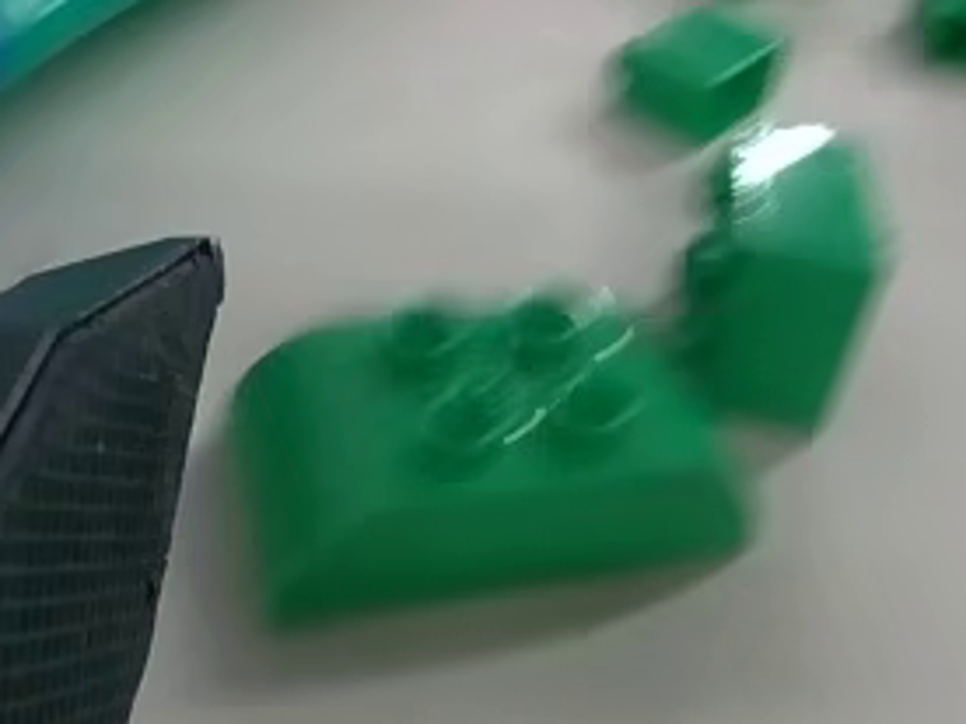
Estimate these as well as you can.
will need to grip the small green block at column 694, row 78, how wide is it
28 mm
